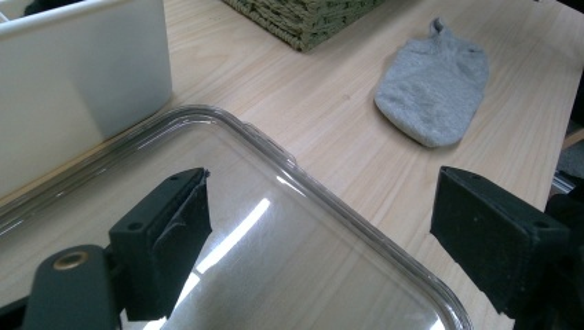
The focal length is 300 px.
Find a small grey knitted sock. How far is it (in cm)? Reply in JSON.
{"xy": [429, 96], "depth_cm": 22.7}
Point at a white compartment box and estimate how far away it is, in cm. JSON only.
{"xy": [86, 83], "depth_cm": 12.6}
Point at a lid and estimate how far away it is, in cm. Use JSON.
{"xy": [299, 268], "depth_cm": 14.4}
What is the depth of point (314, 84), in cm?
22.0
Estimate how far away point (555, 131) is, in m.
0.241
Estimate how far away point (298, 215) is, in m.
0.159
